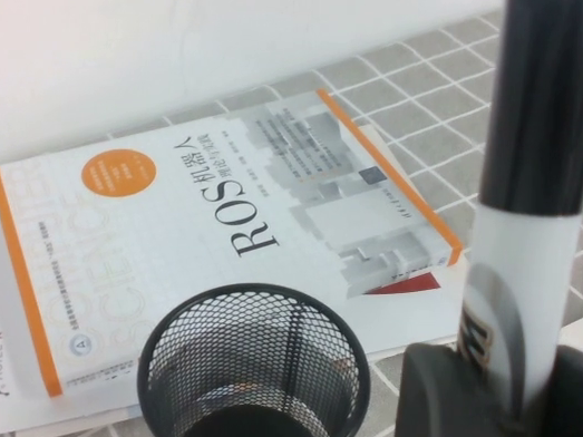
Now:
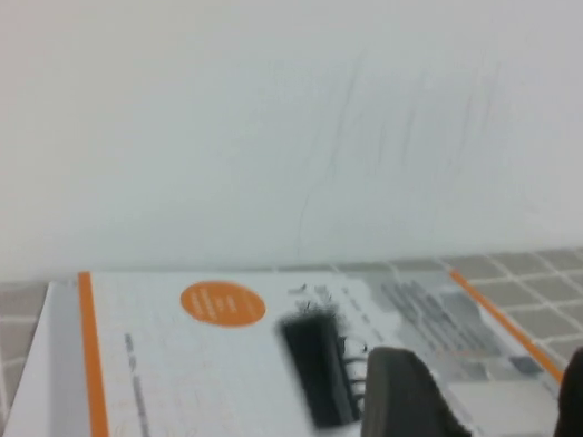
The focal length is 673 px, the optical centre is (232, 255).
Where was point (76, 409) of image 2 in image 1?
[13, 296]
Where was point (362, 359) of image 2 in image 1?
[238, 201]
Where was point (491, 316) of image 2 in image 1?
[348, 131]
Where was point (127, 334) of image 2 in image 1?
[41, 222]
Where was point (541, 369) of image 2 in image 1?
[384, 177]
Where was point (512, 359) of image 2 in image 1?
[361, 172]
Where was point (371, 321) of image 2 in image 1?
[247, 161]
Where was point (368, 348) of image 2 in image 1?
[243, 189]
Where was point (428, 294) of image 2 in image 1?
[297, 121]
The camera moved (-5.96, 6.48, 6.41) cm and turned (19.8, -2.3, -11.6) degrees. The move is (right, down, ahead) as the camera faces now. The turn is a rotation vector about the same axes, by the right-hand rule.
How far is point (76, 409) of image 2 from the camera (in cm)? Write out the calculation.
Same point in image 1: (13, 296)
Lens distortion: small
Without the rotation = (13, 296) rotated by (-19.8, 2.3, 11.6) degrees = (-1, 494)
Parallax in y = 494 - 409 = 85 px
Pixels from centre = 494 - 255 = 239 px
Depth = (focal length × move down - pixels from centre × move ahead) / parallax = (673 × 6.48 - 239 × 6.41) / 85 = (4361.04 - 1531.99) / 85 = 2829.05 / 85 = 33.3 cm
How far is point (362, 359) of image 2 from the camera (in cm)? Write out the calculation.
Same point in image 1: (238, 201)
Lens distortion: small
Without the rotation = (238, 201) rotated by (-19.8, 2.3, 11.6) degrees = (253, 442)
Parallax in x = 253 - 362 = -109 px
Pixels from centre = 253 - 232 = 21 px
Depth = (focal length × move right - pixels from centre × move ahead) / parallax = (673 × (-5.96) - 21 × 6.41) / (-109) = (-4011.08 - 134.61) / (-109) = -4145.69 / (-109) = 38.0 cm
